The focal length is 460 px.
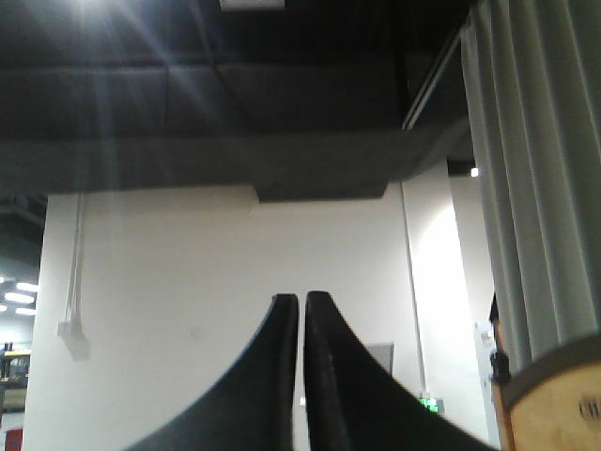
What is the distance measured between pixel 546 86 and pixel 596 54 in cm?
16.5

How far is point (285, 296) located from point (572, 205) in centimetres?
140.7

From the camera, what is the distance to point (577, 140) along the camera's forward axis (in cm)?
127.5

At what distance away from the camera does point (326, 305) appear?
0.104 metres

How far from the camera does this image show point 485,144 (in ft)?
5.765

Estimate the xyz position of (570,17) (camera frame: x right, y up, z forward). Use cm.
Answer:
(75.1, 54.3, 130.2)

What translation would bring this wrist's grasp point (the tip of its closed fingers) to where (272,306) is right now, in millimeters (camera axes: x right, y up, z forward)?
(-6, 9, -17)

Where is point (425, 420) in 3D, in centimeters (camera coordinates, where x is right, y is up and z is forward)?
(1.7, -2.9, 6.6)

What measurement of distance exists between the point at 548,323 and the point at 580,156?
577 millimetres

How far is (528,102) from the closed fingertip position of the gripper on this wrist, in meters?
1.573

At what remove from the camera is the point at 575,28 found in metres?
1.279

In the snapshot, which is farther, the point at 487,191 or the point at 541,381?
the point at 487,191

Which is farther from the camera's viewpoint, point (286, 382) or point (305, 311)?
point (305, 311)

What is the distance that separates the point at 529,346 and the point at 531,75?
90.9cm

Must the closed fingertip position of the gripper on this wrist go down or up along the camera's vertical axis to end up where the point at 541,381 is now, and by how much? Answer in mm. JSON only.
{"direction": "down", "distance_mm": 406}

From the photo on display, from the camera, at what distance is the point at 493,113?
1735mm

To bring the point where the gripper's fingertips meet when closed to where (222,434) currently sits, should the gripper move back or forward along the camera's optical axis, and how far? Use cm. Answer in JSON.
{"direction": "back", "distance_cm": 6.1}

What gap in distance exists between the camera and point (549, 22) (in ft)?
4.580

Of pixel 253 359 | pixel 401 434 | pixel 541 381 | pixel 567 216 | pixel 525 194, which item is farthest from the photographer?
pixel 525 194

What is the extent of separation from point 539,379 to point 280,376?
1354 millimetres

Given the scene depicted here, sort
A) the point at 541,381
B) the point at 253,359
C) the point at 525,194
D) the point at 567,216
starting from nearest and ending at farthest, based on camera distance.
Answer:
1. the point at 253,359
2. the point at 541,381
3. the point at 567,216
4. the point at 525,194

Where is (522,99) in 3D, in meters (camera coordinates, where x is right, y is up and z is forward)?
(0.706, 0.360, 1.492)

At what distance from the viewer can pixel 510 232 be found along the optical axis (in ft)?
5.882

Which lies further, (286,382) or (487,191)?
(487,191)

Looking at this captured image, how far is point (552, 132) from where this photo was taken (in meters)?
1.382

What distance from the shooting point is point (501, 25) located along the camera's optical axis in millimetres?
1753
